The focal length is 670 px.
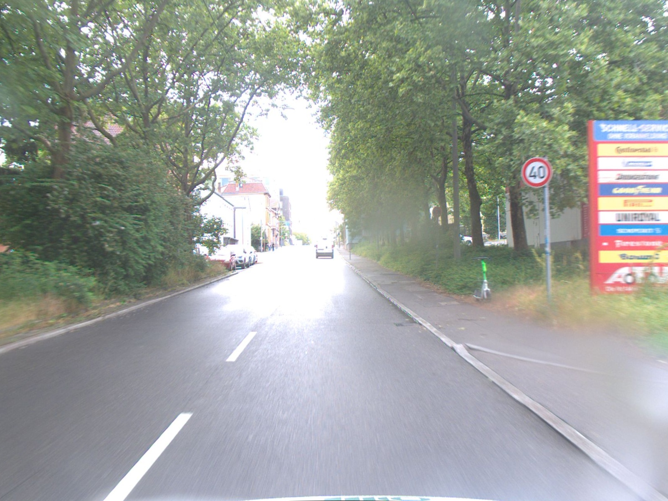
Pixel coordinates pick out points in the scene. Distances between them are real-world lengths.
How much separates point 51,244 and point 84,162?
2.08 m

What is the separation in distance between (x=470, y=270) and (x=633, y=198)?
787cm

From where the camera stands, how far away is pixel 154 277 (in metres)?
21.1

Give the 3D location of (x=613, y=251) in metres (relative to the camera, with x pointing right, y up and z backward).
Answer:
(5.75, -0.03, -13.77)

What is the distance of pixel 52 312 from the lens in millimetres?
12808

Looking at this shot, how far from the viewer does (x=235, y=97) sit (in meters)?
31.5

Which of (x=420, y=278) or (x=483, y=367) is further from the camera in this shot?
(x=420, y=278)

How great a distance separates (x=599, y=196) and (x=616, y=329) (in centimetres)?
414

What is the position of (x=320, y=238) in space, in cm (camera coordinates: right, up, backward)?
(-154, 128, -7673)

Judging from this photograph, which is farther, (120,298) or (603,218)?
(120,298)

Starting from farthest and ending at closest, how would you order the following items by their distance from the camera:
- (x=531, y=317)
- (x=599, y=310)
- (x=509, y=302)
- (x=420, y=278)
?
(x=420, y=278) → (x=509, y=302) → (x=531, y=317) → (x=599, y=310)

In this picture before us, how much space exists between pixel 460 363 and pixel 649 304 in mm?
3977

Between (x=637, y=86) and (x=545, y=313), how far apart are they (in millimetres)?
9982

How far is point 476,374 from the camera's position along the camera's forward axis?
832cm

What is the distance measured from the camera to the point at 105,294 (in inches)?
642

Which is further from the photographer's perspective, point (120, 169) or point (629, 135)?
point (120, 169)

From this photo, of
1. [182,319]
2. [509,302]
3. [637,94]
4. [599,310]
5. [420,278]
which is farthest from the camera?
[420,278]

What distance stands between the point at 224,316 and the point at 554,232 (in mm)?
28885

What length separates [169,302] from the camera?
18.7 m

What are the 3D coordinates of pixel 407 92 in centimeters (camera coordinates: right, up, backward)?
(213, 437, -1947)

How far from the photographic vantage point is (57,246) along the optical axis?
1616cm

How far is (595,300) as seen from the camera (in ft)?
40.4

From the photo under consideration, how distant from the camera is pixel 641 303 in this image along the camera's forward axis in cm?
1063
